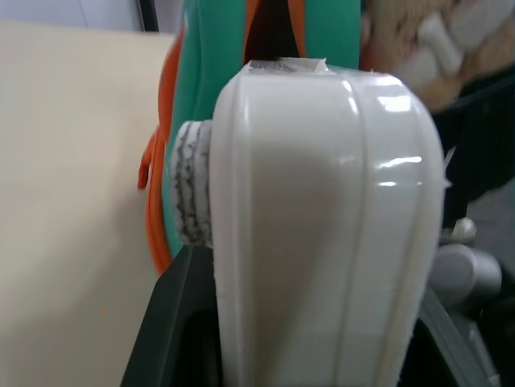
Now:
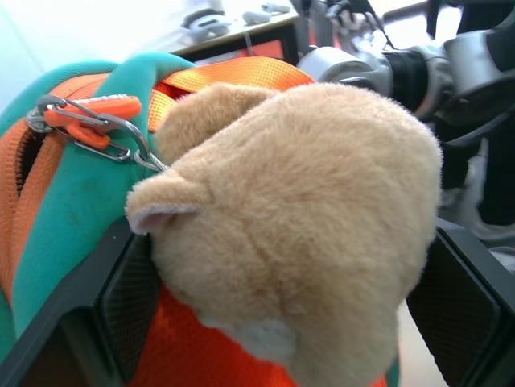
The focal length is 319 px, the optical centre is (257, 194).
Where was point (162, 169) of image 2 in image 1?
out of view
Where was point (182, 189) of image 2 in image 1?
out of view
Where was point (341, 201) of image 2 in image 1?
out of view
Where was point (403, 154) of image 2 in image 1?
out of view
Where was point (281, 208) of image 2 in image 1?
out of view
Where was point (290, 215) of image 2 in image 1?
out of view
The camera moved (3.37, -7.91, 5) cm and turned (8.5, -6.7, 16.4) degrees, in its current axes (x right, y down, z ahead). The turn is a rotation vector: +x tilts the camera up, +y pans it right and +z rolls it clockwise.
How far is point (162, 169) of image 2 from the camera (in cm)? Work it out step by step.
Match in image 1: out of view, so can't triangulate
Depth by eye ≈ 8.8 cm
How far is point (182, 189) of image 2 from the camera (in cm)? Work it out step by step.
Match in image 1: out of view, so can't triangulate
Depth by eye ≈ 6.6 cm
